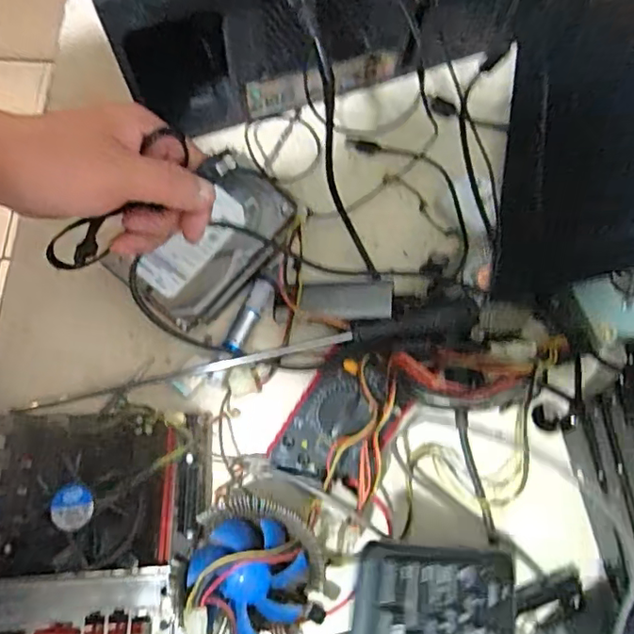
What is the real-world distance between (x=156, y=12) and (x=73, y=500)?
1.171 feet

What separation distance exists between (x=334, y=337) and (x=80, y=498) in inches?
8.94

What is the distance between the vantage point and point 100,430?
452 millimetres

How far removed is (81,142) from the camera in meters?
0.27

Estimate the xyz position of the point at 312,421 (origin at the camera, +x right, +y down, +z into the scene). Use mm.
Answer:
(-4, 86, 451)

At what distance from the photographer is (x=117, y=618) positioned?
0.39m

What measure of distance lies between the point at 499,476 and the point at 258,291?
0.26 m

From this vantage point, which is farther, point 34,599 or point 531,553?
point 531,553

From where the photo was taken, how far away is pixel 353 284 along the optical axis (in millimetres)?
483

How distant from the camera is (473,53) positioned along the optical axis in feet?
1.86

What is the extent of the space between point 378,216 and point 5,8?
5.432 feet

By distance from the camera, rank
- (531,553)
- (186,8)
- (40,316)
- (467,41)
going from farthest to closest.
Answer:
(467,41) > (40,316) > (531,553) > (186,8)

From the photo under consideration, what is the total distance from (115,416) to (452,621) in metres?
0.30

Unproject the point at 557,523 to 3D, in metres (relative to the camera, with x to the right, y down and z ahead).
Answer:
(0.197, 0.169, 0.452)

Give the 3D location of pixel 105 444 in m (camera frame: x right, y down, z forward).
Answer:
(-0.172, 0.104, 0.448)

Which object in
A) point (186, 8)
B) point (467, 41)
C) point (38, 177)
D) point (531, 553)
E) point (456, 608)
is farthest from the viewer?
point (467, 41)

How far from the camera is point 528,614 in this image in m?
0.42

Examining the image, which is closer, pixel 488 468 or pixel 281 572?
pixel 281 572

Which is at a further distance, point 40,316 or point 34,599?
point 40,316

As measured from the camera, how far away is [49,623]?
1.279 feet

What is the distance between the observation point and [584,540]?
0.45m

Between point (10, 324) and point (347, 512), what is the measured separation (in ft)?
1.12

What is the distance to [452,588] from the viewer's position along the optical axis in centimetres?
36.3
